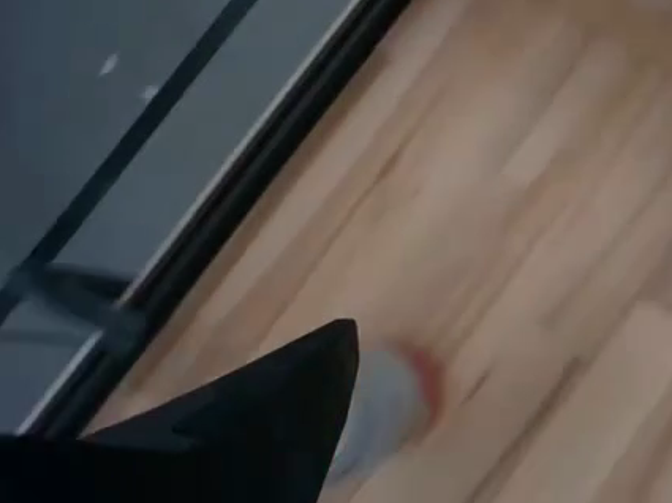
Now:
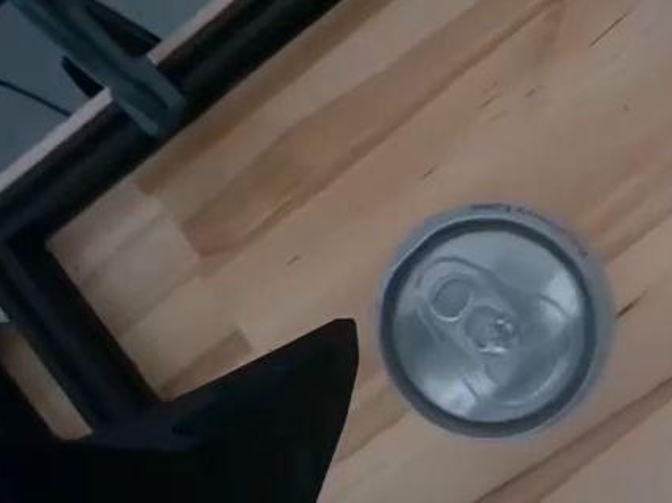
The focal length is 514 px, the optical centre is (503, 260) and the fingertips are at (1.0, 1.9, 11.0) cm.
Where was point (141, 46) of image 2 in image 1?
[114, 296]
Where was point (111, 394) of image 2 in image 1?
out of view
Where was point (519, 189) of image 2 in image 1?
[384, 315]
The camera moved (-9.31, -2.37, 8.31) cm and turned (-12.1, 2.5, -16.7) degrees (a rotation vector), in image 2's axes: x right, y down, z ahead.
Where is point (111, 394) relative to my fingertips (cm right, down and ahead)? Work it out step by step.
Match in image 1: out of view, so can't triangulate
Depth ~ 22.8 cm
Right of the camera ~ -17.6 cm
Down from the camera ~ 6.0 cm
Offset = (right, down, depth) - fingertips = (-17.6, 6.0, 22.8) - (1.0, 1.9, 11.0) = (-18.6, 4.1, 11.8) cm
Would the fingertips close on that exact spot? no
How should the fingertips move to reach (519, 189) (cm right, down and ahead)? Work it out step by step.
Match in image 1: (384, 315)
Lens distortion: small
With the camera's turn undone = (384, 315) rotated by (12.1, -2.5, 16.7) degrees = (364, 167)
Shift in x = 364 - 519 = -155 px
Pixels from centre = 364 - 503 = -139 px
Depth = (focal length * move right - pixels from centre * move ahead) / shift = (514 * (-9.31) - (-139) * 8.31) / (-155) = (-4785.34 - (-1155.09)) / (-155) = -3630.25 / (-155) = 23.4 cm
Right of the camera = (x - centre x) * depth / focal length = (519 - 503) * 23.4 / 514 = 0.7 cm
Down from the camera = (y - centre y) * depth / focal length = (189 - 260) * 23.4 / 514 = -3.2 cm
Offset = (right, down, depth) - fingertips = (0.7, -3.2, 23.4) - (1.0, 1.9, 11.0) = (-0.3, -5.1, 12.4) cm
Would the fingertips close on that exact spot? no
